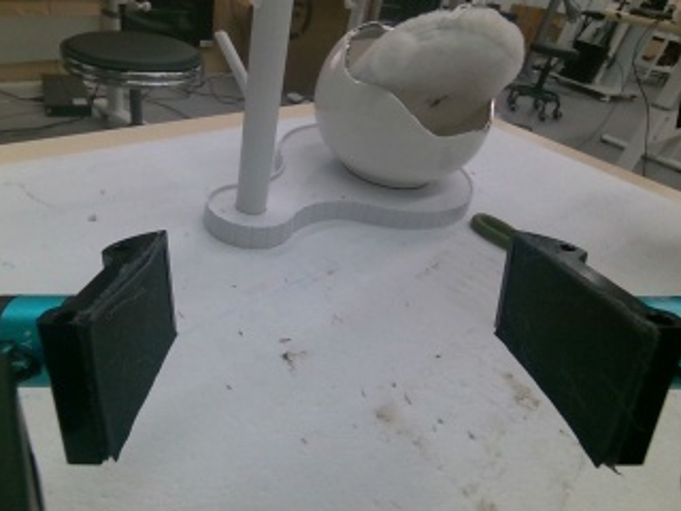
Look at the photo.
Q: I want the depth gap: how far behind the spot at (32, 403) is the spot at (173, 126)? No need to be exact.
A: 248 millimeters
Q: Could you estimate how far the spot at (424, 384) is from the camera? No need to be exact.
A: 226 millimeters
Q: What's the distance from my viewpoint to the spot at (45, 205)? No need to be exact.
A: 274 millimeters
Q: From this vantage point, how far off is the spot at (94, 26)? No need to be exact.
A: 1742 millimeters
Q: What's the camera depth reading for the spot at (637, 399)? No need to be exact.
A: 74 millimeters
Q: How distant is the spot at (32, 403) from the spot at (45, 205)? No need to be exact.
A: 154 millimeters
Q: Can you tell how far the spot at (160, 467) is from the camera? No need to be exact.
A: 161 millimeters
